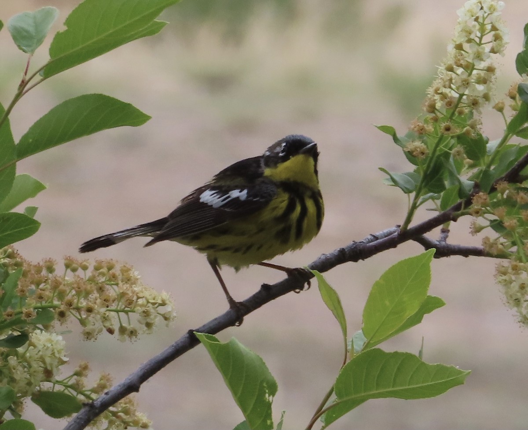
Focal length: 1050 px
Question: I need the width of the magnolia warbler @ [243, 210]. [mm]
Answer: Approx. 43 millimetres

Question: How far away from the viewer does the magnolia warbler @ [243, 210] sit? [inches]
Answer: Approx. 16.7 inches

